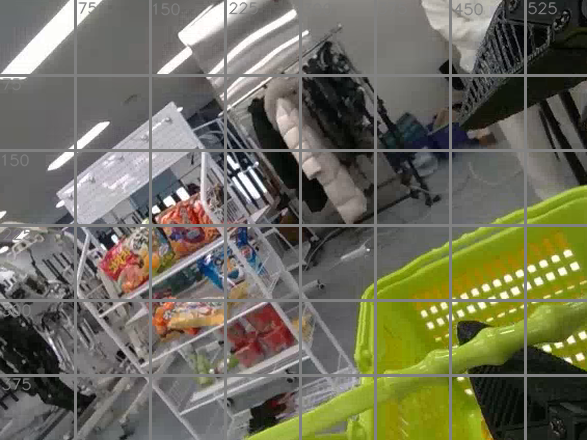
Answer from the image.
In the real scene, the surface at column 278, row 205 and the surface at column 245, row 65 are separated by 1.36 m, point to point.
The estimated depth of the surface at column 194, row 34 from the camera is 3.81 m.
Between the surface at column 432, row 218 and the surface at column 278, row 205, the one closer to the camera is the surface at column 432, row 218.
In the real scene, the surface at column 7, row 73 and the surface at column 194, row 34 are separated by 1.56 m, point to point.
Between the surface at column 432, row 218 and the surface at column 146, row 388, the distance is 2.53 m.
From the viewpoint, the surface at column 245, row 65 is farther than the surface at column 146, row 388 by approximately 0.63 m.
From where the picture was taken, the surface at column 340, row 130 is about 3.29 m away.
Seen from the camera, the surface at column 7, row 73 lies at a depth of 3.18 m.
